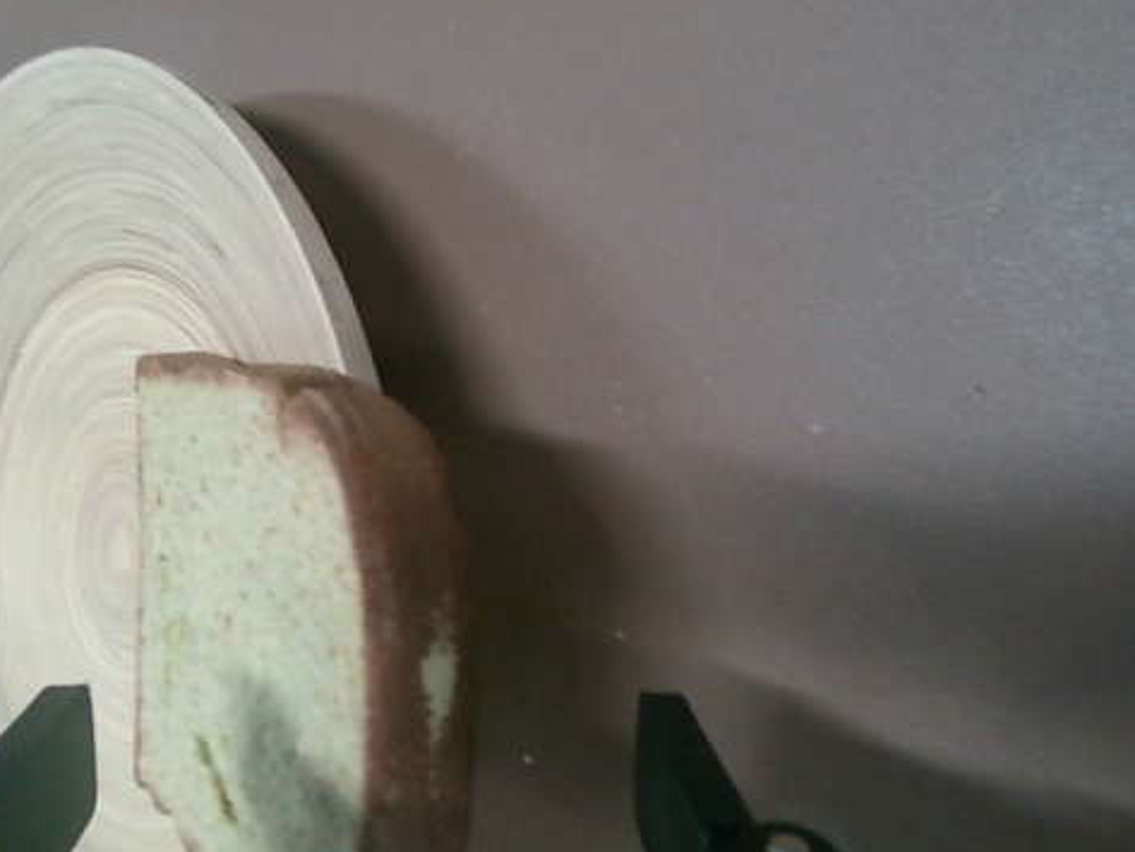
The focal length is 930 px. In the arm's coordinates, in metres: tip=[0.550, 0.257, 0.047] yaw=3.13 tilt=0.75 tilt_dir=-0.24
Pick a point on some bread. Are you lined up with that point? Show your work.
Bread: at (303, 718)
Where the gripper would land if lowered vertically: (374, 718)
Offset right in the image ≈ -0.010 m
Offset up in the image ≈ 0.000 m
Image right, in the arm's axes = (cos(yaw), sin(yaw)) = (cos(3.13), sin(3.13)) = (-1.000, 0.012)
Image up, in the arm's axes = (-sin(yaw), cos(yaw)) = (-0.012, -1.000)
Move = offset right · image right + offset up · image up = -0.010 · (-1.000, 0.012) + 0.000 · (-0.012, -1.000) = (0.010, 0.000) m
Target = tip + move = (0.550, 0.257) + (0.010, 0.000) = (0.560, 0.257) m
Distance to move = √(0.010² + 0.000²) = 0.010 m
Lined up (within 0.02 m)? 0.010 < 0.02, so yes
